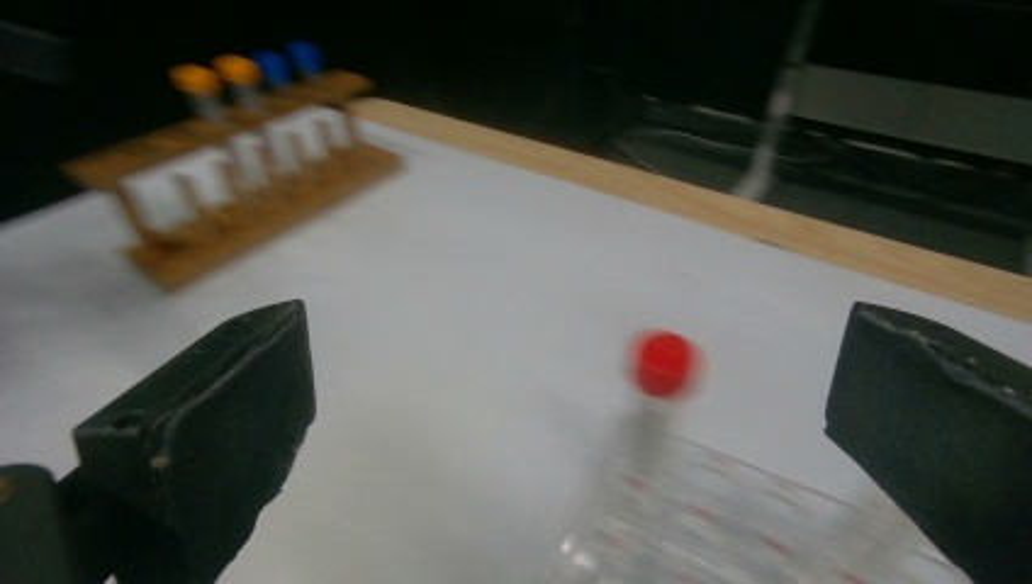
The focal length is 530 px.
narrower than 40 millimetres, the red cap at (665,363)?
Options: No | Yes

Yes

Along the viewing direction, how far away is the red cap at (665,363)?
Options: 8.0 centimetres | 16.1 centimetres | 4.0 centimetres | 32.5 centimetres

16.1 centimetres

